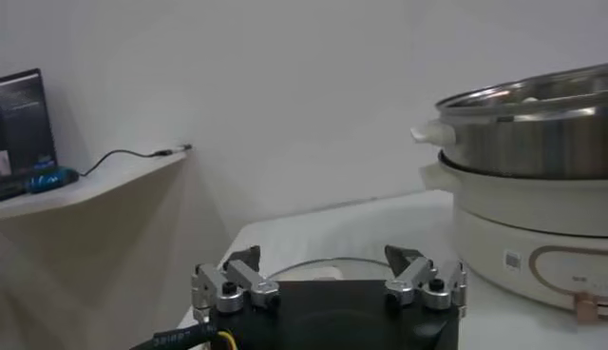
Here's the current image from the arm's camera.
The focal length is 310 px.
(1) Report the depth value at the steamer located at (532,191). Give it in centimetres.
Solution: ~29.3 centimetres.
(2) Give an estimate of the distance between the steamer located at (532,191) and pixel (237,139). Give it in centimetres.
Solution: ~60.1 centimetres.
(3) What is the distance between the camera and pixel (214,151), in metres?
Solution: ~0.759 metres.
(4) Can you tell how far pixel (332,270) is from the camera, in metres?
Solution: ~0.371 metres.
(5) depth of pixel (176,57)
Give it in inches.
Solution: ~28.1 inches.
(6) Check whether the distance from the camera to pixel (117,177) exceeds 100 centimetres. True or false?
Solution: False.
